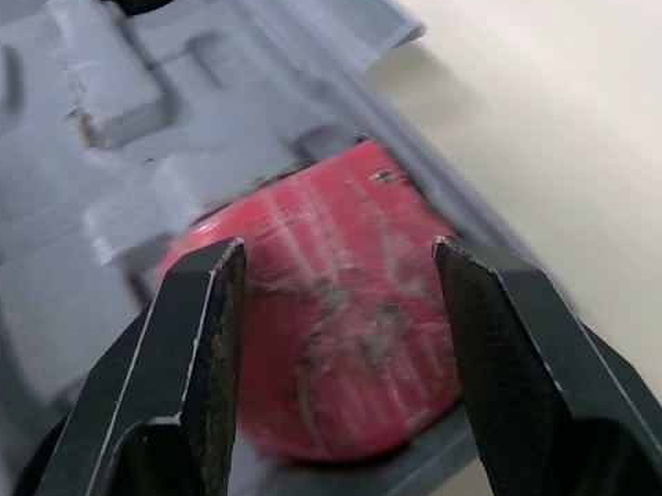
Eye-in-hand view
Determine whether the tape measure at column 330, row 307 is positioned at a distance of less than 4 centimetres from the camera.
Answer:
No
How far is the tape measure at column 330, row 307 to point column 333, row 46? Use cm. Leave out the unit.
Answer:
7.9
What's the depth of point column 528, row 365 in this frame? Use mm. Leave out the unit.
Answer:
67
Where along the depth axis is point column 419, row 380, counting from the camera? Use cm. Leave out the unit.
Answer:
9.6
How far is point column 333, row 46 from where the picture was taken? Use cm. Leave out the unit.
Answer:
14.5
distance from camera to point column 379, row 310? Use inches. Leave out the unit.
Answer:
4.0
